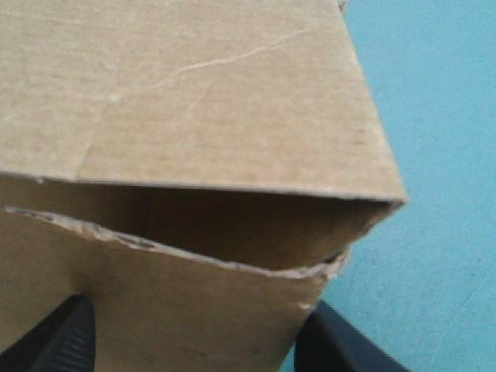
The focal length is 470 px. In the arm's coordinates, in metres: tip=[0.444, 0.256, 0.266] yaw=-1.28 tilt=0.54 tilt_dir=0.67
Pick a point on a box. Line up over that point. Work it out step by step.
Box: pixel (178, 162)
Where the gripper would land: (195, 330)
Offset right in the image ≈ 0.004 m
Offset up in the image ≈ 0.036 m
Image right, in the arm's axes = (cos(yaw), sin(yaw)) = (cos(-1.28), sin(-1.28)) = (0.287, -0.958)
Image up, in the arm's axes = (-sin(yaw), cos(yaw)) = (0.958, 0.287)
Move = offset right × image right + offset up × image up = 0.004 × (0.287, -0.958) + 0.036 × (0.958, 0.287) = (0.036, 0.006) m
Target = tip + move = (0.444, 0.256) + (0.036, 0.006) = (0.480, 0.262) m
Distance to move = √(0.036² + 0.006²) = 0.036 m
Already lined up (within 0.02 m)? 0.036 ≥ 0.02, so no
